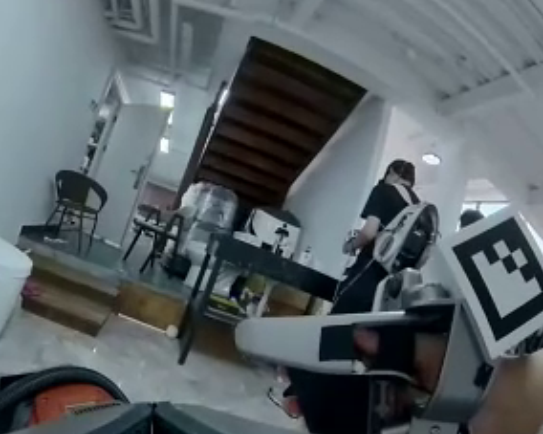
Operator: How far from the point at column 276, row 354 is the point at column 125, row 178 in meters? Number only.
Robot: 3.88
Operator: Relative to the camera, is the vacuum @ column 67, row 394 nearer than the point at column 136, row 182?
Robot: yes
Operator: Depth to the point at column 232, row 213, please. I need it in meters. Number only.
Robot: 3.28
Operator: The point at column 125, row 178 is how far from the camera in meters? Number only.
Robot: 3.51
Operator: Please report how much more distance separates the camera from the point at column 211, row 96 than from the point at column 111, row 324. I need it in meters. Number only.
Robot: 2.24
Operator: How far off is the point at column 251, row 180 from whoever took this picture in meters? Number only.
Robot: 4.17
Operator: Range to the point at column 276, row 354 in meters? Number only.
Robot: 0.17
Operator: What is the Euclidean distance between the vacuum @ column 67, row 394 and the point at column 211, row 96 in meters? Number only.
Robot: 4.11
